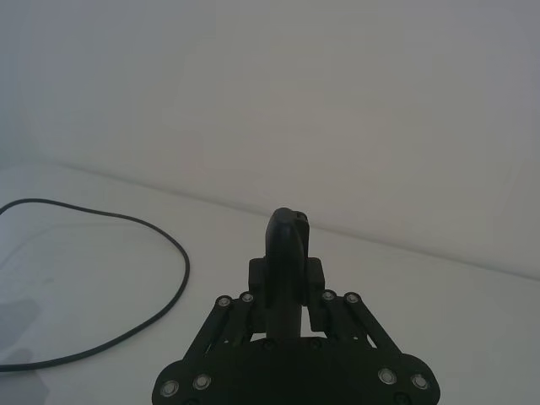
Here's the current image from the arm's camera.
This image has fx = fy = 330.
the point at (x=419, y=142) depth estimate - 37 cm
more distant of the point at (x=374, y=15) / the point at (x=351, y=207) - the point at (x=351, y=207)
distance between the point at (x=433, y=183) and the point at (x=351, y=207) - 10 cm
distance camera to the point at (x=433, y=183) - 39 cm
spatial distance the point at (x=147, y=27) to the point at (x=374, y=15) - 27 cm
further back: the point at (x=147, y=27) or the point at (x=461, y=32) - the point at (x=147, y=27)
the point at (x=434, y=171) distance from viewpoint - 39 cm
